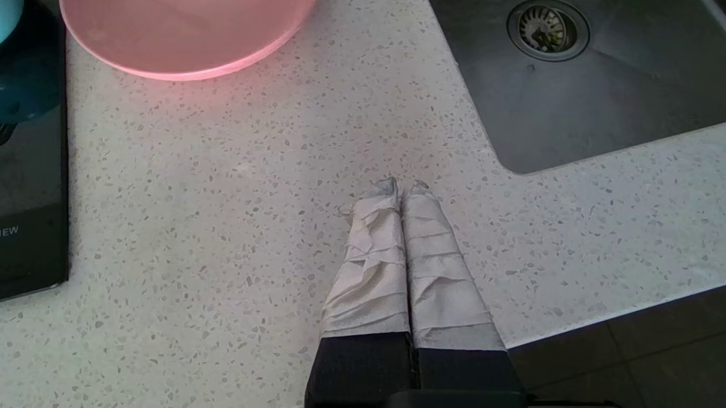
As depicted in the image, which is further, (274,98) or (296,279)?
(274,98)

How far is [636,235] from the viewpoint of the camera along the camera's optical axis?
266 millimetres

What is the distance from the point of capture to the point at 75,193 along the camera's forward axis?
0.877 feet

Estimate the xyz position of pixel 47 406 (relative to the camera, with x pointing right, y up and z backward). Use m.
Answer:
(-0.175, -0.112, -0.223)

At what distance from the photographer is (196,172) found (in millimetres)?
275

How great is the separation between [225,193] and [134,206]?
0.059 meters

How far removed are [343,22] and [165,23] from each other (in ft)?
0.489

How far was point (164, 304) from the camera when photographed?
0.243 meters

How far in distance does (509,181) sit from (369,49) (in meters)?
0.144

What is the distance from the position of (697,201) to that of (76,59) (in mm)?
453

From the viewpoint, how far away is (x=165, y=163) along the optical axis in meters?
0.277

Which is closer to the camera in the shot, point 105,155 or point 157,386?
point 157,386

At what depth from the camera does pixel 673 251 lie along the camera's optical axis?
26.2 cm

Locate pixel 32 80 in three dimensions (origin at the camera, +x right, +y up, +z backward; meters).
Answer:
(-0.242, 0.091, -0.300)

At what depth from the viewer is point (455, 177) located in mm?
277

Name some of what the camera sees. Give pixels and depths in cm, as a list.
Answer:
- plate (188, 16): 35.0 cm
- black hob (2, 233): 25.4 cm

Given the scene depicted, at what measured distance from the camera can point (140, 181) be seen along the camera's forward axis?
0.890 ft
